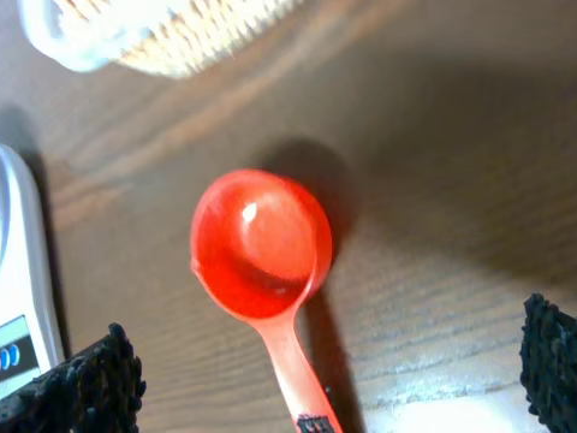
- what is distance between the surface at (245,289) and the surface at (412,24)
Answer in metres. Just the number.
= 0.145
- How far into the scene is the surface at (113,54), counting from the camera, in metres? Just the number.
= 0.184
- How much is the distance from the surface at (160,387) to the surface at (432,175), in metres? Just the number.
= 0.198
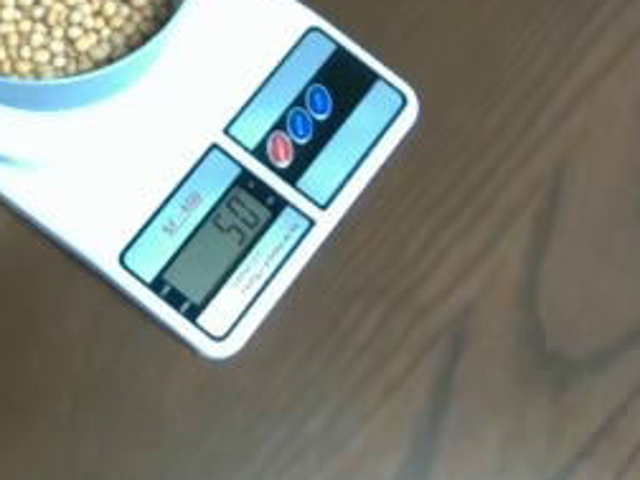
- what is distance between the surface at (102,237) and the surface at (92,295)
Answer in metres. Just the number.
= 0.030
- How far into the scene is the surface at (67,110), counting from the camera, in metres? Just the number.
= 0.323
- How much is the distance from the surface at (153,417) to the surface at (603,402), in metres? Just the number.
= 0.188
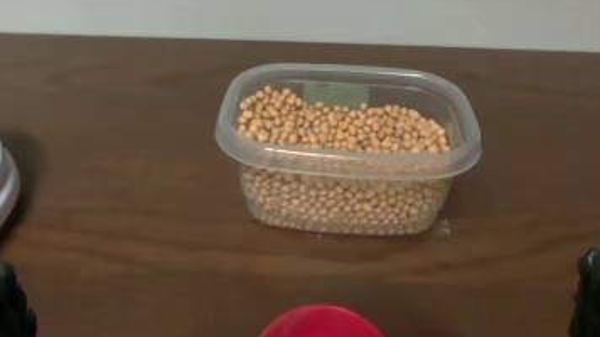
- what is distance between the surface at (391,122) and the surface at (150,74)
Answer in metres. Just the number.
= 0.268
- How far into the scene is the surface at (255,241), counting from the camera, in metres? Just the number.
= 0.350
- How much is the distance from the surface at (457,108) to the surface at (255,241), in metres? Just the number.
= 0.154
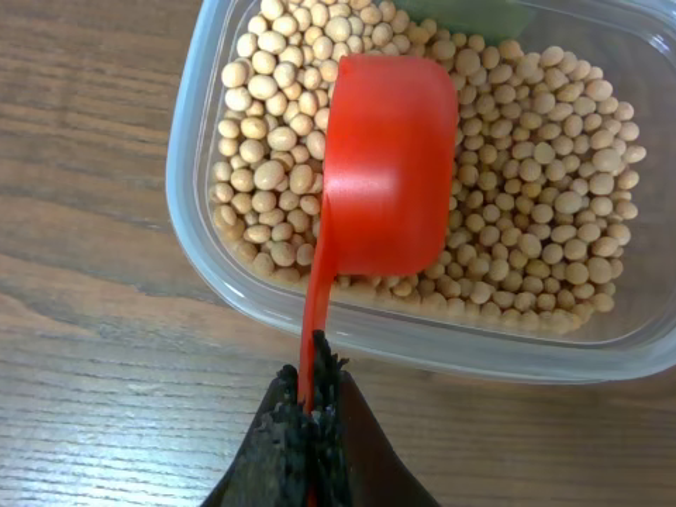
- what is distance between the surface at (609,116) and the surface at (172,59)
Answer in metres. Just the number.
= 0.167
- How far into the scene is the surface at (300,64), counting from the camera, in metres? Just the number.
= 0.134
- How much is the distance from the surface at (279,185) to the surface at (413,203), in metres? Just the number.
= 0.040
